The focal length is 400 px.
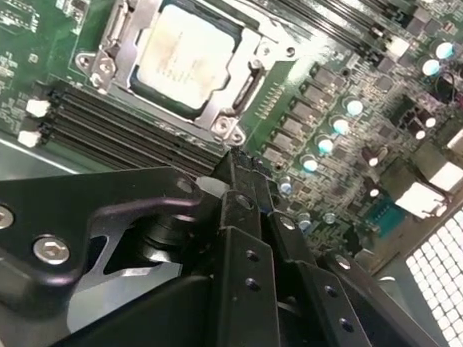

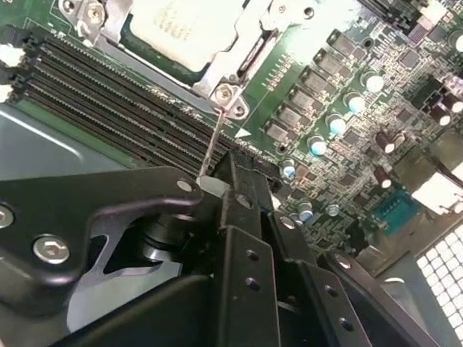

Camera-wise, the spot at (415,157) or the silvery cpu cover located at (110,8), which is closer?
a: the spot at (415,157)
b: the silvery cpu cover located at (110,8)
b
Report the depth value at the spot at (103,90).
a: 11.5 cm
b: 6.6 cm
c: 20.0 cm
c
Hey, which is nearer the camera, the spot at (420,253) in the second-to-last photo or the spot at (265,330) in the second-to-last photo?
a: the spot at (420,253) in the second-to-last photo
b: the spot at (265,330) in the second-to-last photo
b
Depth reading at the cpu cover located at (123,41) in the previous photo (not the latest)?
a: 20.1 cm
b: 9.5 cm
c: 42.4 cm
a
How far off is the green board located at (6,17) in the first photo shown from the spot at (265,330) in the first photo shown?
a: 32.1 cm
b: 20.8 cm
b
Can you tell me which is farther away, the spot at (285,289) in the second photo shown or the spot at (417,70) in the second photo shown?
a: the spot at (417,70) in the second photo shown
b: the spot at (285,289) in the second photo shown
a
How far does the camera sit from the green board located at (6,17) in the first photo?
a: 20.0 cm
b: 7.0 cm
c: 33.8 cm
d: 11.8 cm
a
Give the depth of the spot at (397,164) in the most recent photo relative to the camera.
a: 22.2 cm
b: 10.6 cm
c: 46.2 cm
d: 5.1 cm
a
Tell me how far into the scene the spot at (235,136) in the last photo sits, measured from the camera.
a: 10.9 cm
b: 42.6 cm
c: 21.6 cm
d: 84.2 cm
c
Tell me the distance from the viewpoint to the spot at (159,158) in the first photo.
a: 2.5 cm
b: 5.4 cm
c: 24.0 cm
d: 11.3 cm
c
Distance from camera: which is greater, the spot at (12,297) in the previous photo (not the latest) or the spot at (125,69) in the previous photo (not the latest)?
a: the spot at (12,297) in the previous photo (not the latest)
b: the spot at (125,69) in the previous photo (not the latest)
b
